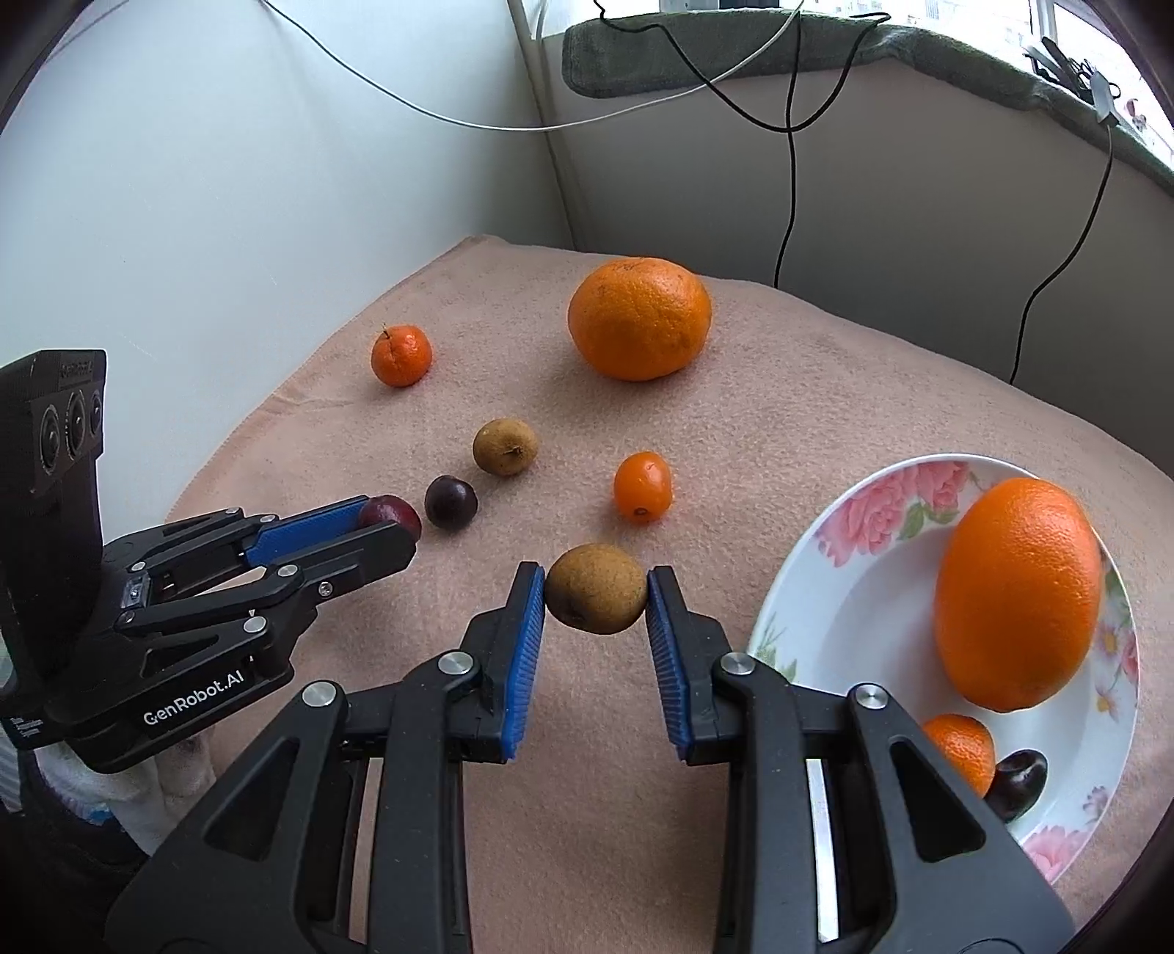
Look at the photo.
Q: If this photo were turned upside down, which would then appear higher in it: the brown fruit located at column 596, row 591 or the orange located at column 637, row 316? Format: JSON
A: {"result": "the brown fruit"}
Q: Would the flowered plate located at column 845, row 610 have to move leftward in the picture to reach its centre? Format: JSON
A: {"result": "yes"}
Q: Would the brown fruit located at column 596, row 591 lead if the brown fruit located at column 596, row 591 and the orange located at column 637, row 316 got reeled in toward the camera together? Format: JSON
A: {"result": "yes"}
Q: Would a camera move just long enough to touch the orange located at column 637, row 316 be too short to touch the brown fruit located at column 596, row 591? Format: JSON
A: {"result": "no"}
